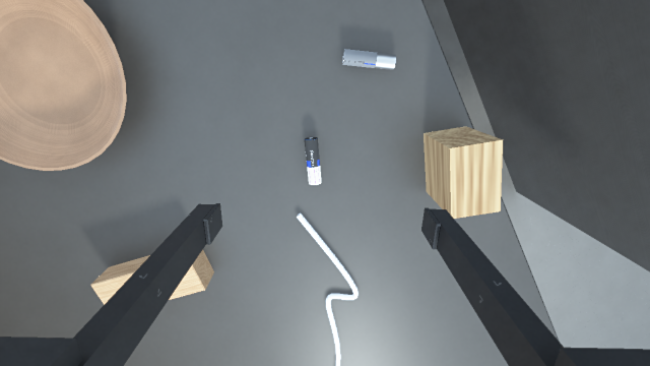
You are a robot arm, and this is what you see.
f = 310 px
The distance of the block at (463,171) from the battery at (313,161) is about 14.5 centimetres.
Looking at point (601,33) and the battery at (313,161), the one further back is point (601,33).
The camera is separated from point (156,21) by 29.2 centimetres.
